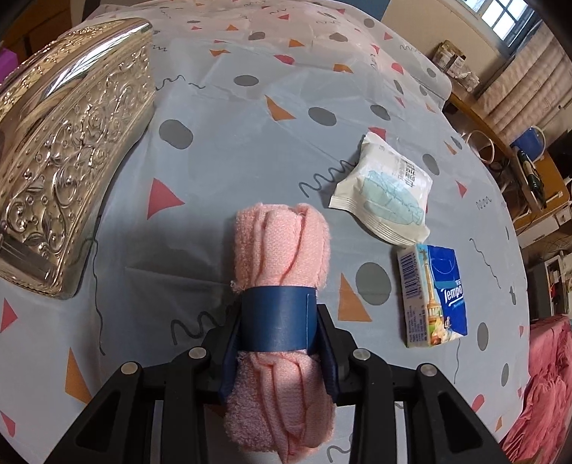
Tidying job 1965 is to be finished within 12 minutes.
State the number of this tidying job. The tidying job number is 1965.
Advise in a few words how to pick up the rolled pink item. Grip gently around the middle band.
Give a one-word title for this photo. Tabletop
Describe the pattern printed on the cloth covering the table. It has scattered triangles, dark ovals and squiggly lines on a pale background.
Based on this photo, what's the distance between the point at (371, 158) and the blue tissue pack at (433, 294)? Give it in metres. approximately 0.113 m
